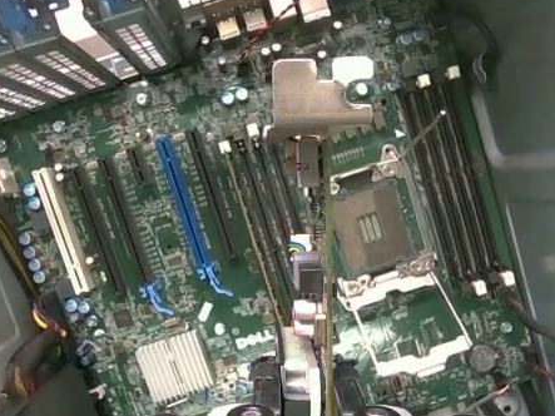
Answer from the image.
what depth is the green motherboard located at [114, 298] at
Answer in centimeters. Around 33.6 cm
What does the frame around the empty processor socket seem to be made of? It seems to be made of metal.
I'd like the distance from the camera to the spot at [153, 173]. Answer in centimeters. Around 33.2 cm
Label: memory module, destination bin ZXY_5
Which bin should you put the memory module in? Bin ZXY_5
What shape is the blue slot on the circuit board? It is a long, narrow rectangle.
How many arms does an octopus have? Eight arms
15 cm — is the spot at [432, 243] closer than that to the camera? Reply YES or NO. NO
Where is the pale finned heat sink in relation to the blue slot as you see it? The heat sink is below the blue slot in your view.
